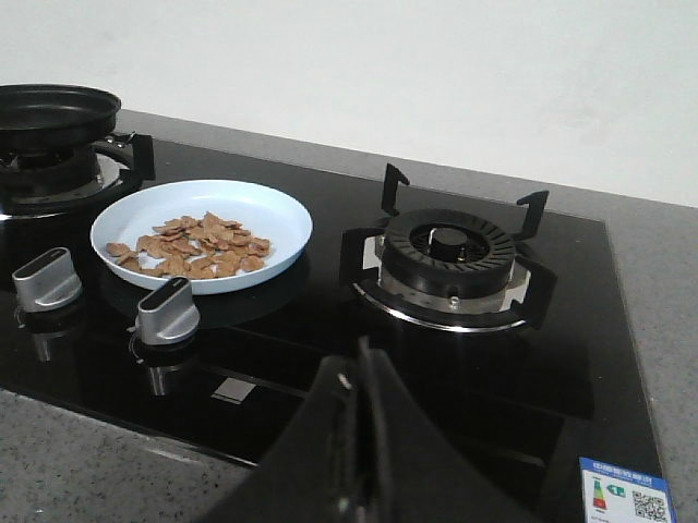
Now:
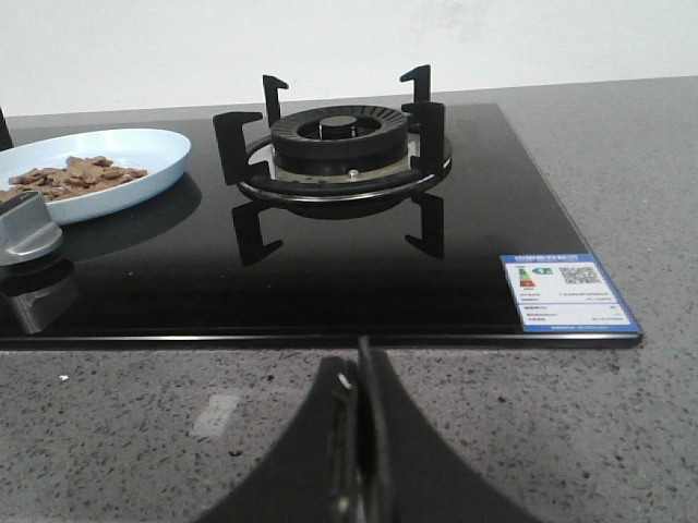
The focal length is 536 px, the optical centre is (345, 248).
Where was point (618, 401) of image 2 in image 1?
out of view
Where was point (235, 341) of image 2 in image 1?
hidden
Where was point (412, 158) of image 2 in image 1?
[514, 302]
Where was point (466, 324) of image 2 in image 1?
out of view
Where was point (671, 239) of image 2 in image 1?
out of view
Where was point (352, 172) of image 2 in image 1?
[454, 299]
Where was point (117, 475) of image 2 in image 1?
out of view
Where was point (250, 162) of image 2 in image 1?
[364, 267]
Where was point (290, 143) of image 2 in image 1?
[403, 257]
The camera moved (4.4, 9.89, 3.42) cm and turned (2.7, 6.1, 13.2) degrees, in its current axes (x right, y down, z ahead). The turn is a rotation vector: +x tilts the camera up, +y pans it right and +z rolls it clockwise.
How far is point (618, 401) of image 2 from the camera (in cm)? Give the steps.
Match in image 1: out of view, so can't triangulate
Depth ≈ 19.8 cm
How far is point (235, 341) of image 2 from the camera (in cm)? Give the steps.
Match in image 1: hidden, so can't triangulate
Depth ≈ 24.1 cm
